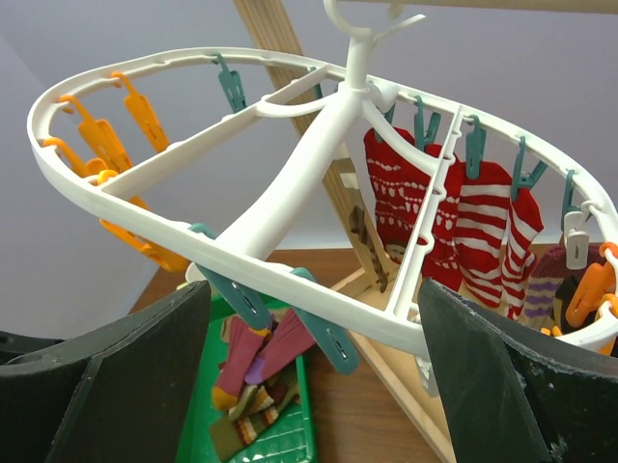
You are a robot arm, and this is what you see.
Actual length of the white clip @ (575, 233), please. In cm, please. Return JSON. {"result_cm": 4.7}
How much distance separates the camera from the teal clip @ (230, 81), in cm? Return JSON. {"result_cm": 41.7}
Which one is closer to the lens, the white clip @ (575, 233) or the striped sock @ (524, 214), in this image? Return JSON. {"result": "white clip"}
